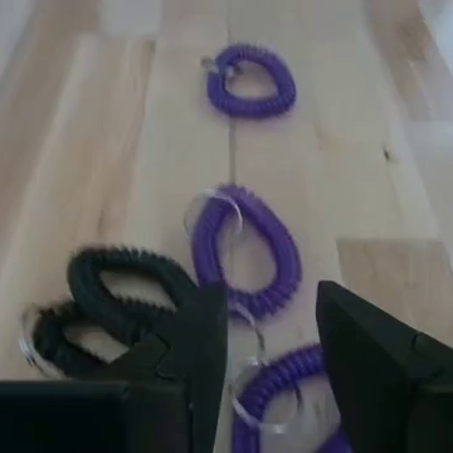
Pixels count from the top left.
How far do the arm's fingertips sit from the purple spring keychain near column 264, row 107?
1) 9cm
2) 12cm
3) 18cm
2) 12cm
